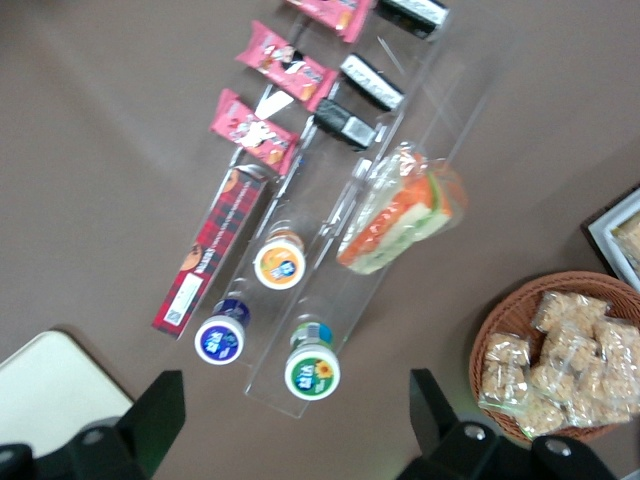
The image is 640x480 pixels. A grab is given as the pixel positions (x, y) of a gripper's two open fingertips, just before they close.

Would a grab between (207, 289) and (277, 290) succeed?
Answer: No

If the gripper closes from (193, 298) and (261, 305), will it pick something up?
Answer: No

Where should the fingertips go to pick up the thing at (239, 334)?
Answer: [[197, 316], [253, 344]]

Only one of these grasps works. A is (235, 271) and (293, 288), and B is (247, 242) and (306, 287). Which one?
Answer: B

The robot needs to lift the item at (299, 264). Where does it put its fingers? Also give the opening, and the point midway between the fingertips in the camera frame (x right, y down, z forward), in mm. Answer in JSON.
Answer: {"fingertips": [[251, 249], [312, 270]], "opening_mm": 75, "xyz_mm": [-49, 23, 449]}

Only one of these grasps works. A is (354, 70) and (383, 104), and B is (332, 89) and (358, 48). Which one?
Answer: B

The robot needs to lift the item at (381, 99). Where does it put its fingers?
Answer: [[356, 105], [382, 68]]

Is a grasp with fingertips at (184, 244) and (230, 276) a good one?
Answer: No

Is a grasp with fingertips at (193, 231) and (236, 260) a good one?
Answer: Yes

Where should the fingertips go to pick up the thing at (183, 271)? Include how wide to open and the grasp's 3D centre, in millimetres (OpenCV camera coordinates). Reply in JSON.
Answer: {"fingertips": [[190, 240], [233, 263]], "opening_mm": 63, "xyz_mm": [-149, 15, 509]}

